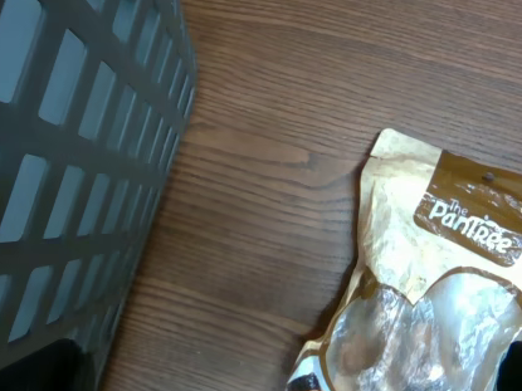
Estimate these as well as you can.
Query: right shift needed to reach the brown Pantree snack bag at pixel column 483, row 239? Reply YES or NO.
Result: YES.
Query: How far ahead, along the approach direction, is the brown Pantree snack bag from the gripper fingers? Reply in plain English.
Result: Something like 15.9 cm.
